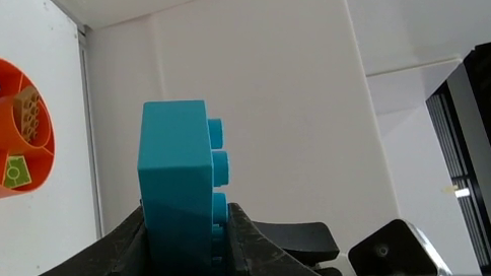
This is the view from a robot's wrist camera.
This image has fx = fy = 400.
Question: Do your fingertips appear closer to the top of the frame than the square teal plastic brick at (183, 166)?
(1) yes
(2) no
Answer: 2

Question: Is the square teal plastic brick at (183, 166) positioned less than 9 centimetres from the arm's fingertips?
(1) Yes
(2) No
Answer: 1

